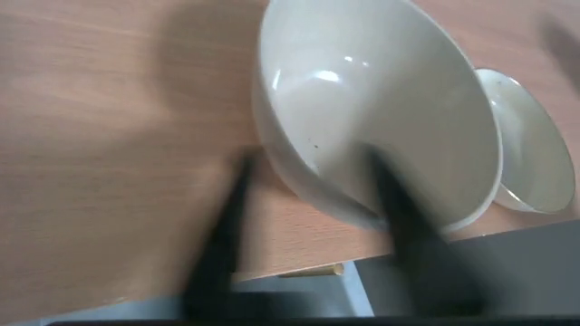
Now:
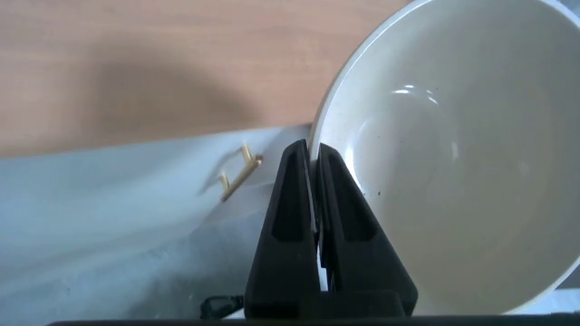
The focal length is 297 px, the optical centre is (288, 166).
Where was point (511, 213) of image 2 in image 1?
out of view
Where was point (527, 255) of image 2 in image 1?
out of view
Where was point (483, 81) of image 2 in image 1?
out of view
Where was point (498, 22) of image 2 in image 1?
out of view
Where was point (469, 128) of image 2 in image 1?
out of view
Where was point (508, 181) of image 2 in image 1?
out of view
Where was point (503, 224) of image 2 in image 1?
out of view
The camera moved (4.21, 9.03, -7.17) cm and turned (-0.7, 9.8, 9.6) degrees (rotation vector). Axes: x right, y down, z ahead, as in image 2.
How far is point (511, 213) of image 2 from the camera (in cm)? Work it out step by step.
Same point in image 1: out of view, so can't triangulate
Estimated depth ≈ 16.4 cm
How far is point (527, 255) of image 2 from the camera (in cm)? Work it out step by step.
Same point in image 1: out of view, so can't triangulate
Estimated depth ≈ 15.2 cm
